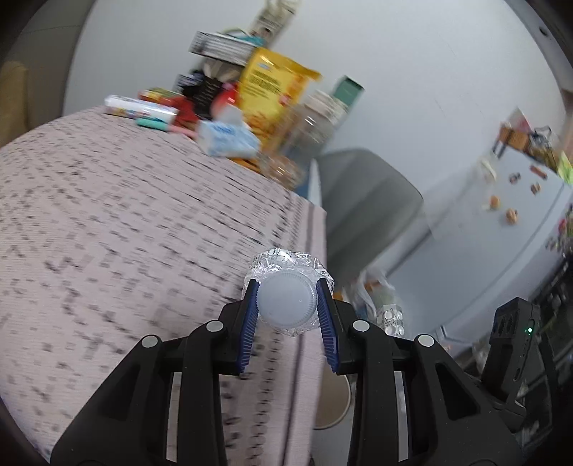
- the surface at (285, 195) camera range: 46.7 cm
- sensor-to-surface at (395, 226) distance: 58.1 cm
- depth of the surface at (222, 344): 7.0 cm
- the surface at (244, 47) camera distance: 56.2 cm
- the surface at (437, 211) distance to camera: 89.4 cm
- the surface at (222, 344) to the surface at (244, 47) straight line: 85.0 cm
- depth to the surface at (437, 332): 70.8 cm
